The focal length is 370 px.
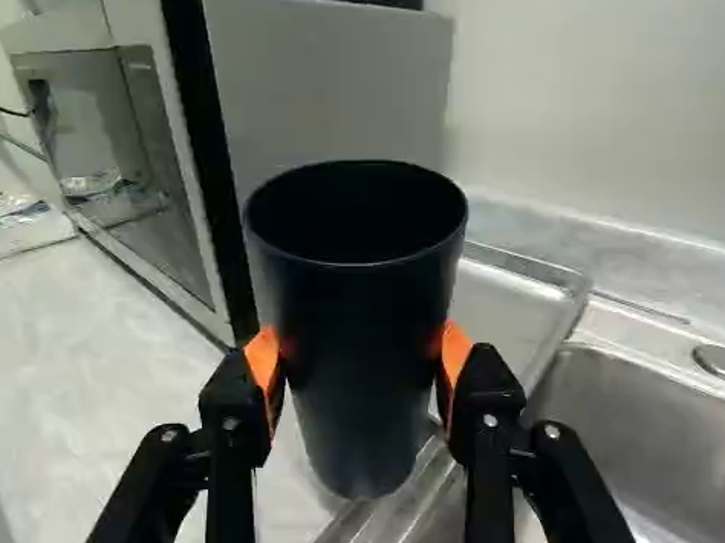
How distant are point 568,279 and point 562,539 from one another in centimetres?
44.3

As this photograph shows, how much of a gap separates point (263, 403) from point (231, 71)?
22.9cm

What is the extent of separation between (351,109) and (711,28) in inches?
14.74

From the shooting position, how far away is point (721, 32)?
0.353 metres

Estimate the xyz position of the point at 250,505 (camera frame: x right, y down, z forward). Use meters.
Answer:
(-0.031, 0.064, 0.099)

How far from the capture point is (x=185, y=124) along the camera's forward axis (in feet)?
0.802

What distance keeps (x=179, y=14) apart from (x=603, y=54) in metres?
0.452

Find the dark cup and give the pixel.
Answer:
(366, 344)

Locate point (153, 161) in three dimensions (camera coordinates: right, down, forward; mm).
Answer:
(-174, -91, 298)

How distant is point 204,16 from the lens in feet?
0.737

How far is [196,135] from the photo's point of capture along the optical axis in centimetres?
25.1

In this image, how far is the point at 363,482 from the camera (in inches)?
6.80

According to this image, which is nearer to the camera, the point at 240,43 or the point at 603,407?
the point at 240,43

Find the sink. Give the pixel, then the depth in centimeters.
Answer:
[710, 465], 36.0 centimeters

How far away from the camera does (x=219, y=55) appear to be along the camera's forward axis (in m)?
0.239

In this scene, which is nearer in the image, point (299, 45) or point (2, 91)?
point (299, 45)

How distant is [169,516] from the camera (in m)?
0.110

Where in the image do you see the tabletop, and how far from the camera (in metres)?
(100, 373), 0.363 metres

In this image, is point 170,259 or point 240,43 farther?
point 170,259

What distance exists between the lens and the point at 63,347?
0.395m
